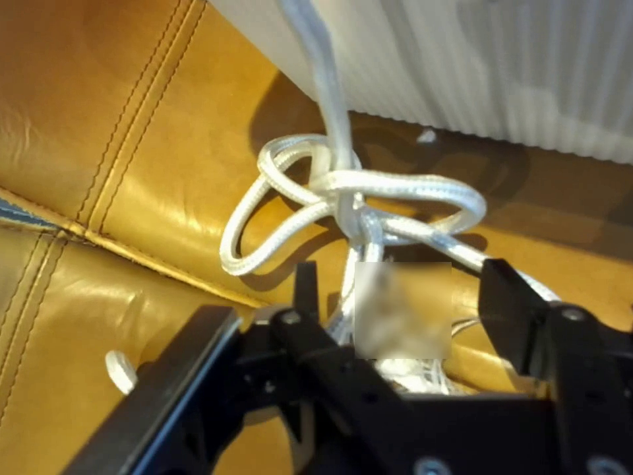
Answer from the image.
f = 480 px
Of point [440, 164] and the white box at [530, 73], the one farther from the camera is point [440, 164].
A string stretched from point [440, 164] to the white box at [530, 73] would measure 0.076 m.
Point [569, 63] and point [198, 390] differ in depth, and the closer of them is point [198, 390].
Point [486, 369] has a depth from the camera of 0.188 m.
The camera depth at point [593, 211] is 0.189 m.
The range from the camera to point [242, 41] is 0.254 m.
The distance from point [486, 369] to point [198, 390] is 0.130 m.
The photo places point [486, 386] at a depth of 0.188 m.
